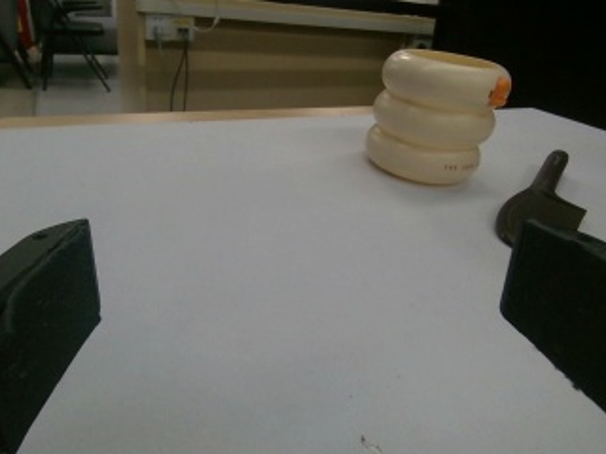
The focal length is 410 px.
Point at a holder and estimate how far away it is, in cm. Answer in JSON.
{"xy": [436, 114], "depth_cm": 32.7}
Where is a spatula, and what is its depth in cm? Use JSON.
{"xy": [538, 197], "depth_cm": 33.1}
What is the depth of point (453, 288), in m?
0.236
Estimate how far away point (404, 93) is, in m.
0.335
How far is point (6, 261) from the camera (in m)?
0.069
